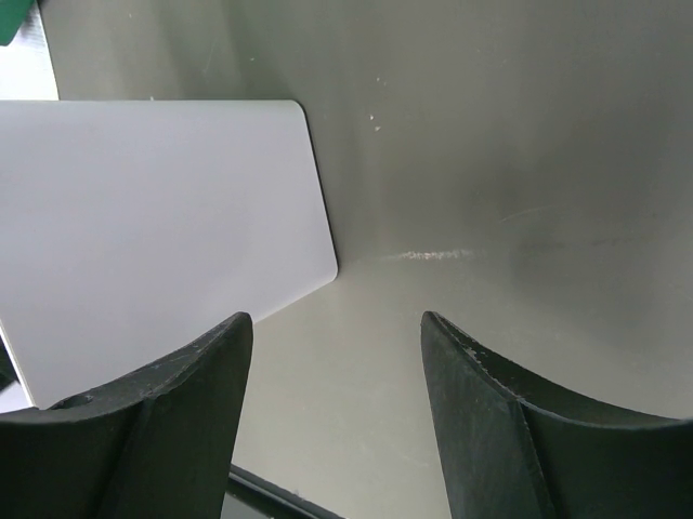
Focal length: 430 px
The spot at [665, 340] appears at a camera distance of 13.3 cm.
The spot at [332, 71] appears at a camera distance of 18.2 cm.
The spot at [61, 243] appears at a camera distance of 11.8 cm.
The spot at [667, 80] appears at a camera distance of 11.4 cm.
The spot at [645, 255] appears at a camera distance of 13.0 cm.
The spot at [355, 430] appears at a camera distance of 25.0 cm.
